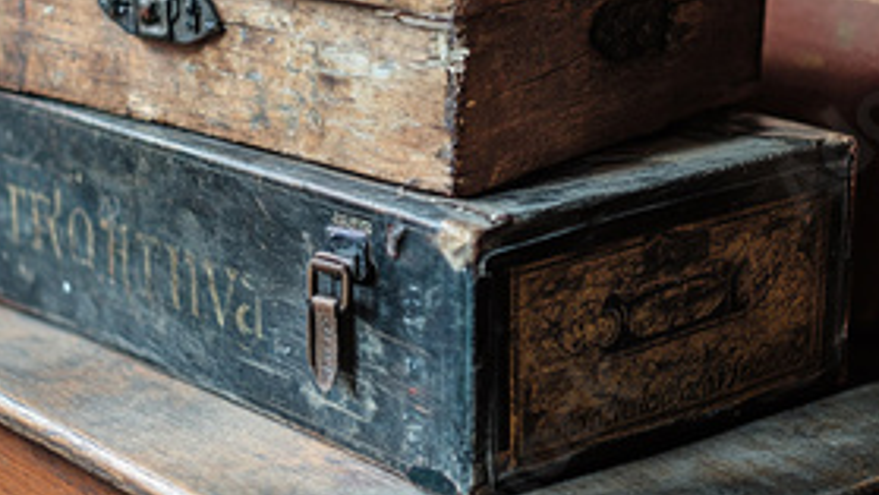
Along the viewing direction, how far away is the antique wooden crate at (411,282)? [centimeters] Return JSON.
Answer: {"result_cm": 113.5}
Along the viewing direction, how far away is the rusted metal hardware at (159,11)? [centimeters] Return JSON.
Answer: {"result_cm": 122.1}
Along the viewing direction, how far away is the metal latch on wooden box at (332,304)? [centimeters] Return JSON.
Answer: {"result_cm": 115.9}
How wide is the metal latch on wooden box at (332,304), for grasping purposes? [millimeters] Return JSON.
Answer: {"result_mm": 17}
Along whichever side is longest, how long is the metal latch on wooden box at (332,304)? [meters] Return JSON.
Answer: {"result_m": 0.064}
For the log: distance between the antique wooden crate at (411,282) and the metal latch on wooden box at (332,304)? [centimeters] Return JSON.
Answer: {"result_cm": 4.0}
